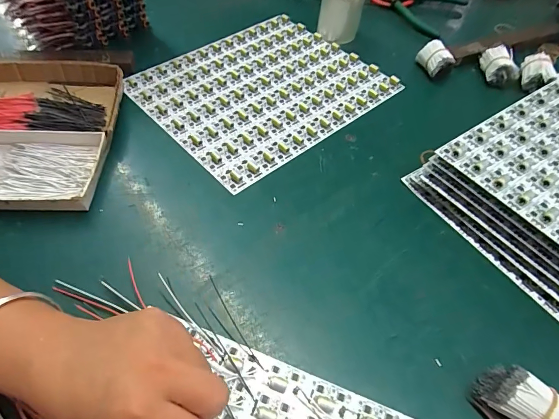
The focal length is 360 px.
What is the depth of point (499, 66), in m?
0.460
